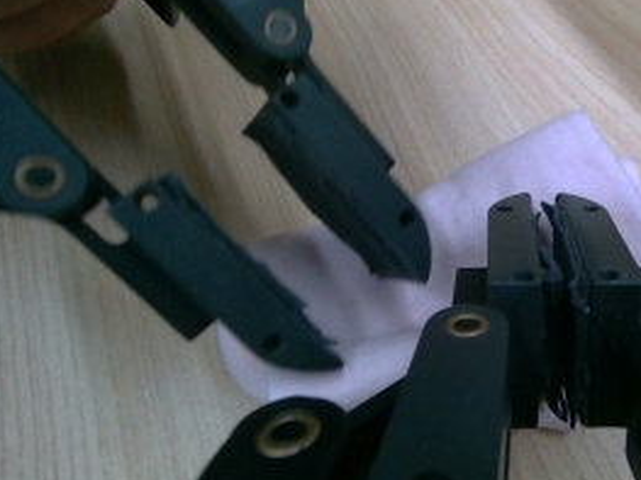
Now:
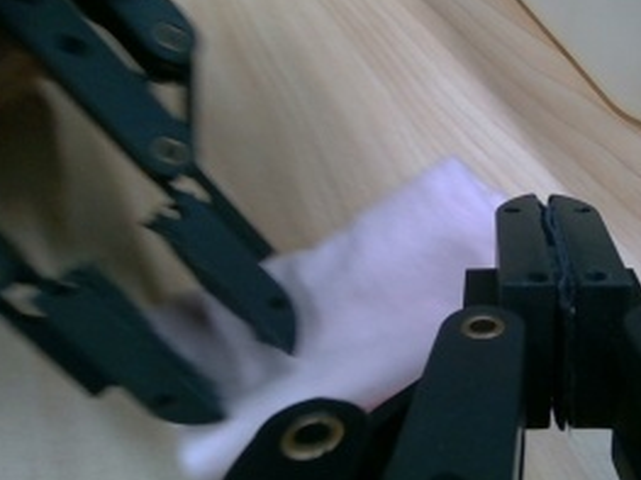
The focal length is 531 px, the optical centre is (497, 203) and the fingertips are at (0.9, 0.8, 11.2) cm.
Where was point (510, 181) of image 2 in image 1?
[608, 134]
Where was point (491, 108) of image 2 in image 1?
[583, 52]
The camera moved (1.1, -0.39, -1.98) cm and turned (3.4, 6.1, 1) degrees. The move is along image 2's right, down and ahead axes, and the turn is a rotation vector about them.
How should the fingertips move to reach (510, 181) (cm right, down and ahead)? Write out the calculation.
In image 1: (608, 134)
Lens distortion: small
Corrected for the turn = (608, 134) rotated by (-3.4, -6.1, -1) degrees = (549, 165)
Parallax in x = 549 - 510 = 39 px
Pixels from centre = 549 - 497 = 52 px
Depth = (focal length * move right - pixels from centre * move ahead) / parallax = (531 * 1.1 - 52 * (-1.98)) / 39 = (584.1 - (-102.96)) / 39 = 687.06 / 39 = 17.6 cm
Right of the camera = (x - centre x) * depth / focal length = (510 - 497) * 17.6 / 531 = 0.4 cm
Down from the camera = (y - centre y) * depth / focal length = (181 - 203) * 17.6 / 531 = -0.7 cm
From the fingertips = (right, down, depth) - fingertips = (0.4, -0.7, 17.6) - (0.9, 0.8, 11.2) = (-0.5, -1.5, 6.4) cm
Between the fingers? no
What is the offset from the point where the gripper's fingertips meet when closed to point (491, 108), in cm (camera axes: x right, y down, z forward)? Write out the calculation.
In image 1: (583, 52)
Lens distortion: small
Corrected for the turn = (583, 52) rotated by (-3.4, -6.1, -1) degrees = (523, 86)
Parallax in x = 523 - 491 = 32 px
Pixels from centre = 523 - 497 = 26 px
Depth = (focal length * move right - pixels from centre * move ahead) / parallax = (531 * 1.1 - 26 * (-1.98)) / 32 = (584.1 - (-51.48)) / 32 = 635.58 / 32 = 19.9 cm
Right of the camera = (x - centre x) * depth / focal length = (491 - 497) * 19.9 / 531 = -0.2 cm
Down from the camera = (y - centre y) * depth / focal length = (108 - 203) * 19.9 / 531 = -3.6 cm
From the fingertips = (right, down, depth) - fingertips = (-0.2, -3.6, 19.9) - (0.9, 0.8, 11.2) = (-1.1, -4.4, 8.7) cm
Between the fingers? no
